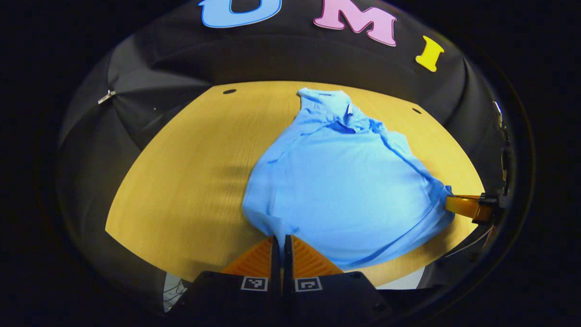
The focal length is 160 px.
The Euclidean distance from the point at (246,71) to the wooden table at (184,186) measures 58 centimeters.
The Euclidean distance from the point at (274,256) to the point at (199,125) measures 39 centimeters.
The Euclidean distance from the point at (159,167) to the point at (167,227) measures 16 centimeters.
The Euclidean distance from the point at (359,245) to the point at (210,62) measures 77 centimeters.
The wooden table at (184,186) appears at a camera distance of 21 centimeters.
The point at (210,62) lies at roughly 43 centimeters from the camera.
